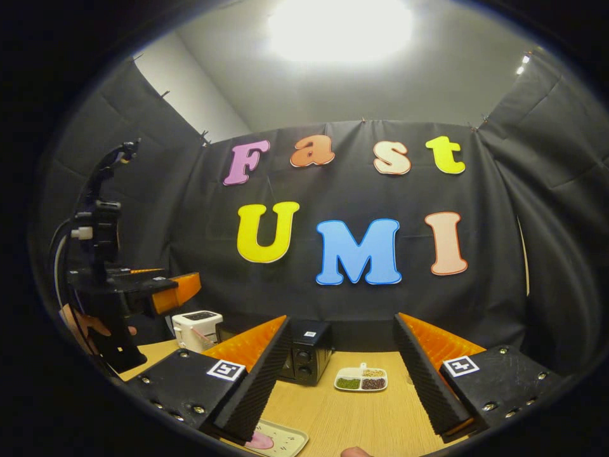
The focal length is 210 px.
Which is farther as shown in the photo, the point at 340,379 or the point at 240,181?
the point at 240,181

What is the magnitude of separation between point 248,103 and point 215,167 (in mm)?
1889

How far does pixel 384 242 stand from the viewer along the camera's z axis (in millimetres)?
756

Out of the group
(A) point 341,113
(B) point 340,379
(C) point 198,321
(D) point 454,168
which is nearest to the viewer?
(B) point 340,379

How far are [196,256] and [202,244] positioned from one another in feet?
0.278

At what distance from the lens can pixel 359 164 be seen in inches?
35.84

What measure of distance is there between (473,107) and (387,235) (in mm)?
2728

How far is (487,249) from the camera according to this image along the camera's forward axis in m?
0.599

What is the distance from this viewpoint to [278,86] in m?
1.990

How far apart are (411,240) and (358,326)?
1.449 feet

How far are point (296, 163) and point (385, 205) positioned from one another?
1.703 feet

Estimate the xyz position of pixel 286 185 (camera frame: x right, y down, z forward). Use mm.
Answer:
(-93, -237, 984)

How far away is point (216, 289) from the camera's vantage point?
0.912 metres

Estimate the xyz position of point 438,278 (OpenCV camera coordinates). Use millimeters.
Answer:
(515, 223, 647)

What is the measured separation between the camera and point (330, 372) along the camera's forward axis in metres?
0.506

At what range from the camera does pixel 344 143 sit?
0.982m

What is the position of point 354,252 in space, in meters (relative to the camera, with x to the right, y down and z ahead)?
(0.197, 0.107, 0.778)

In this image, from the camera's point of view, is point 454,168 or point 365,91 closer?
point 454,168

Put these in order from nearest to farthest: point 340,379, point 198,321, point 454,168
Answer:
point 340,379 < point 198,321 < point 454,168

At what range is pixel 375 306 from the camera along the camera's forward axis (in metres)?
0.691

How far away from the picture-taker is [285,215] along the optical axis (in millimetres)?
922

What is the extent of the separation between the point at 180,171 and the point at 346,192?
3.722 ft

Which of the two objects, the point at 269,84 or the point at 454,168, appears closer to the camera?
the point at 454,168
